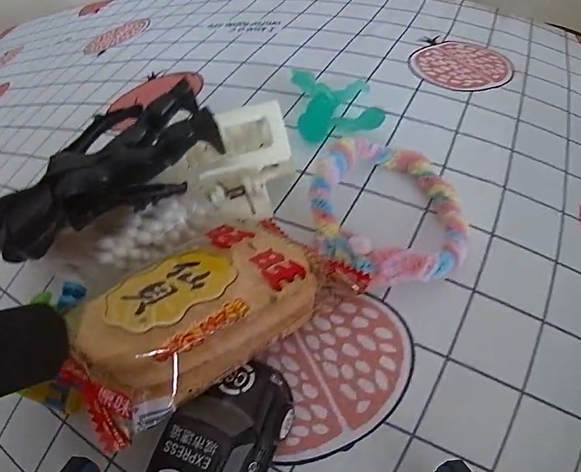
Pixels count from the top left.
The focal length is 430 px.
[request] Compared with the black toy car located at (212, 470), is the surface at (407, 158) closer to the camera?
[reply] no
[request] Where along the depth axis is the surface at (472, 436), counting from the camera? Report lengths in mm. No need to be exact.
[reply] 101 millimetres
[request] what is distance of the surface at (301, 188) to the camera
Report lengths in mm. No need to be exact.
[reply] 166 millimetres
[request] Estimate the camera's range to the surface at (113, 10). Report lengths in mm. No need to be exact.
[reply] 384 millimetres
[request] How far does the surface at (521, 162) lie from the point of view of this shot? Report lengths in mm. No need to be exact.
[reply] 162 millimetres
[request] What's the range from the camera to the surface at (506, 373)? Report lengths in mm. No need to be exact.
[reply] 110 millimetres
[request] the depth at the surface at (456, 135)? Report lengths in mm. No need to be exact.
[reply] 175 millimetres
